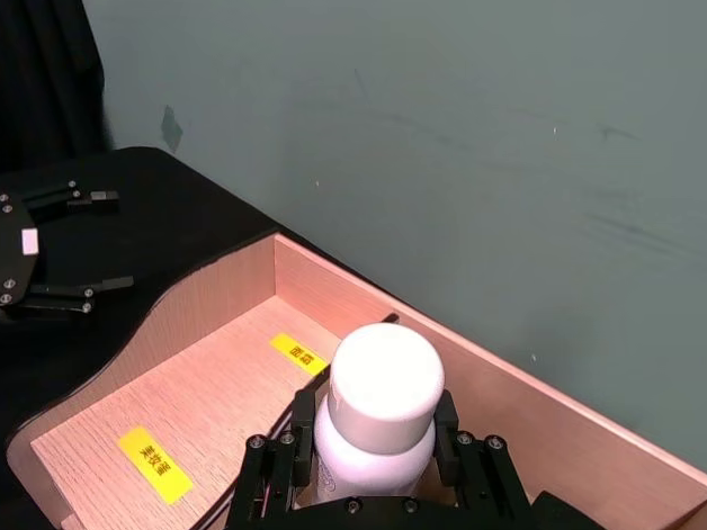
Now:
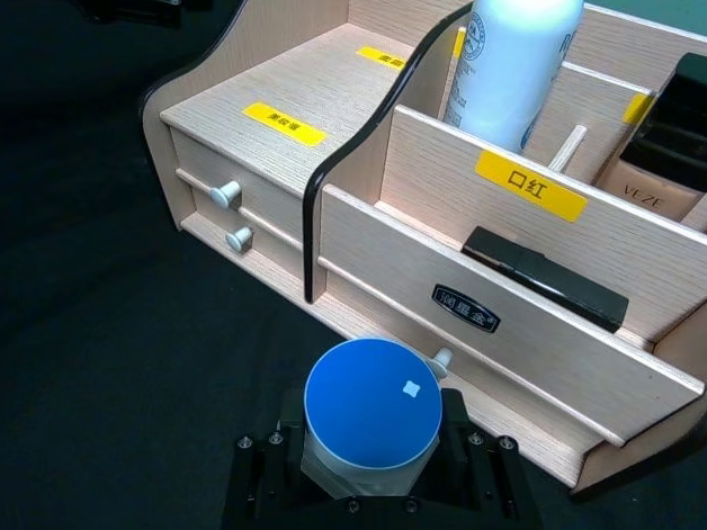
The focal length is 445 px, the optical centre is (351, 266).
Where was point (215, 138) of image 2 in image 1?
[70, 489]
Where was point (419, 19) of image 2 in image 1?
[334, 313]
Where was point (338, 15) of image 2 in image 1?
[262, 293]
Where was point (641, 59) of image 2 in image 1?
[536, 415]
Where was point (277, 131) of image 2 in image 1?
[143, 476]
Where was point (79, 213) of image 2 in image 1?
out of view
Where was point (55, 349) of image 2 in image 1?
out of view
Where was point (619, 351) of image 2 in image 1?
out of view
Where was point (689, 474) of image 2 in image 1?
out of view
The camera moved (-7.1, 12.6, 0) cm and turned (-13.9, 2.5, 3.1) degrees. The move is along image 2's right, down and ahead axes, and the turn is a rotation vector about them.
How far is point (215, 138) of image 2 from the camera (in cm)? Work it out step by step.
Match in image 1: (70, 489)
Lens distortion: small
Corrected for the turn = (70, 489) rotated by (13.9, -2.5, -3.1) degrees = (78, 384)
Parallax in y = 384 - 138 = 246 px
Pixels from centre = 384 - 266 = 118 px
Depth = (focal length * move down - pixels from centre * move ahead) / parallax = (445 * 12.6 - 118 * 0) / 246 = (5607 - 0) / 246 = 5607 / 246 = 22.8 cm
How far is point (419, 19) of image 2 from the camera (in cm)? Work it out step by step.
Match in image 1: (334, 313)
Lens distortion: small
Corrected for the turn = (334, 313) rotated by (13.9, -2.5, -3.1) degrees = (314, 206)
Parallax in y = 206 - 19 = 187 px
Pixels from centre = 206 - 266 = -60 px
Depth = (focal length * move down - pixels from centre * move ahead) / parallax = (445 * 12.6 - (-60) * 0) / 187 = (5607 - 0) / 187 = 5607 / 187 = 30.0 cm
